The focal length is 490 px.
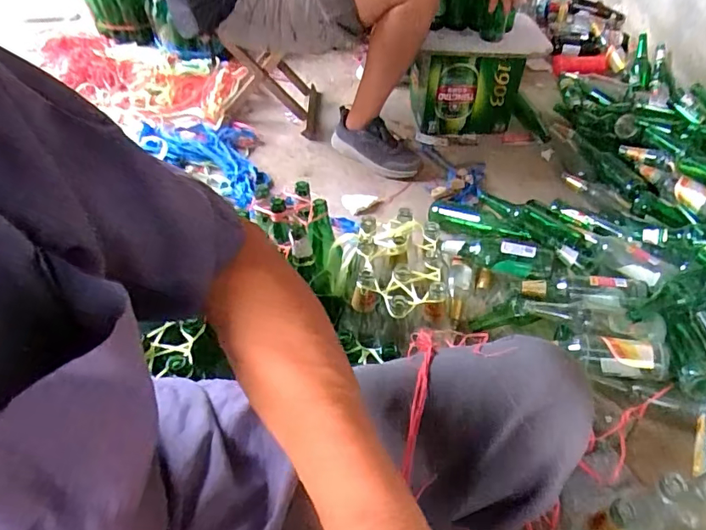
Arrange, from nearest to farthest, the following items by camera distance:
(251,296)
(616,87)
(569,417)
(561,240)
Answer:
(251,296)
(569,417)
(561,240)
(616,87)

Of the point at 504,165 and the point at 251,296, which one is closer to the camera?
the point at 251,296

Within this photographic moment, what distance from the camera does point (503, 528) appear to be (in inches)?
16.58

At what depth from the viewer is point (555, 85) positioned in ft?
5.32

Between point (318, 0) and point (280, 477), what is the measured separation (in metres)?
0.97

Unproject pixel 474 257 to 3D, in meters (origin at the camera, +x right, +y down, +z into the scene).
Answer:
(0.260, -0.015, 1.012)

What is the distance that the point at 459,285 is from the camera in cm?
103.0

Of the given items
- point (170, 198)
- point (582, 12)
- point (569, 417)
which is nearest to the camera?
point (170, 198)

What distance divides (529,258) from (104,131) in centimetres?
85.2

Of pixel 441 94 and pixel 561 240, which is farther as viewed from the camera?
pixel 441 94

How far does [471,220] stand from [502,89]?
1.766ft

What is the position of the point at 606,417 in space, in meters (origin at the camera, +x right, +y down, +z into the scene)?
(0.430, 0.260, 0.788)

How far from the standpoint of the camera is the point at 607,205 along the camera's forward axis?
1211mm

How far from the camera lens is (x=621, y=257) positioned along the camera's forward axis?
3.192 ft

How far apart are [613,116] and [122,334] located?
4.700 ft

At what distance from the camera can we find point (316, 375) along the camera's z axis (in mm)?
323

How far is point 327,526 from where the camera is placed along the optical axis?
299 millimetres

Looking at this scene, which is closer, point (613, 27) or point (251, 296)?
point (251, 296)

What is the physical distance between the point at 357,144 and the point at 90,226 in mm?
1118

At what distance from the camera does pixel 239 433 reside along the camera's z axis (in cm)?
43.5

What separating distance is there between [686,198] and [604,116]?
43.2cm

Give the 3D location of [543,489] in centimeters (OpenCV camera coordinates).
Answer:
(16.1, 18.9, 40.0)

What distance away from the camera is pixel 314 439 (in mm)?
315
